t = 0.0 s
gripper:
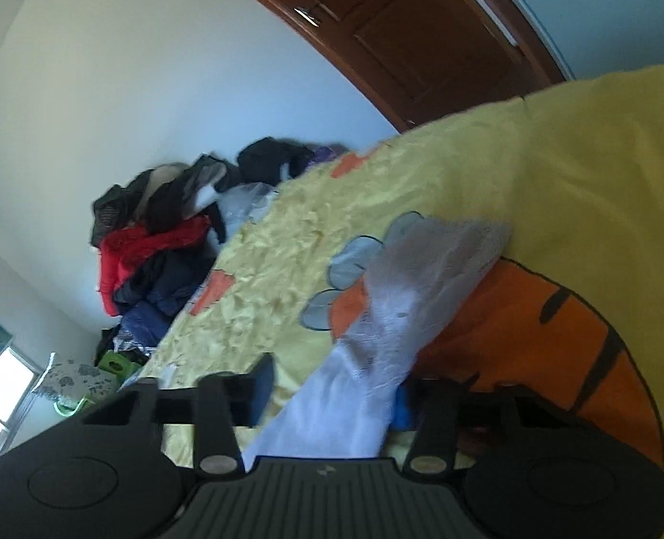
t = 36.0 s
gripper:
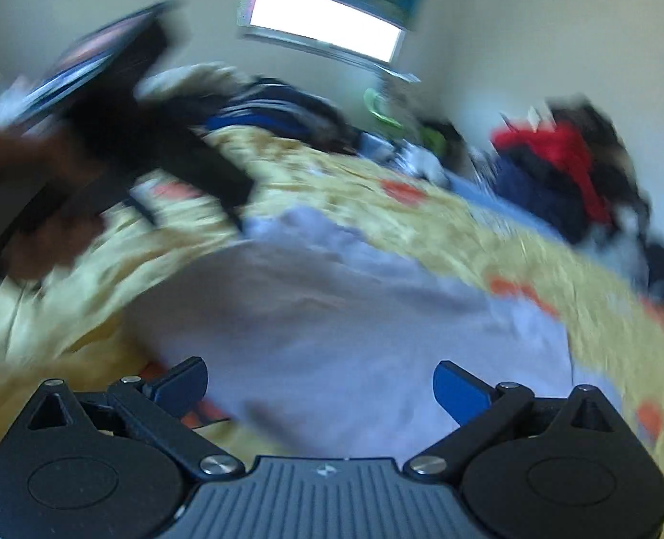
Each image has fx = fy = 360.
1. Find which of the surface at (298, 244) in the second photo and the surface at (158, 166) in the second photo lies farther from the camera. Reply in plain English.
Ranking the surface at (298, 244) in the second photo and the surface at (158, 166) in the second photo by depth, the farther comes out as the surface at (298, 244) in the second photo.
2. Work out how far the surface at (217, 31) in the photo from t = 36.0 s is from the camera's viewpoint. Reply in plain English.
The distance between the lens and the surface at (217, 31) in the photo from t = 36.0 s is 1.65 m.
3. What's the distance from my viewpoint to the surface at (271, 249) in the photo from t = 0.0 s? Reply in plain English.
The distance between the camera and the surface at (271, 249) in the photo from t = 0.0 s comes out to 0.34 m.
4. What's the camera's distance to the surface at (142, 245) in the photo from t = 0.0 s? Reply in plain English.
The distance between the lens and the surface at (142, 245) in the photo from t = 0.0 s is 1.35 m.
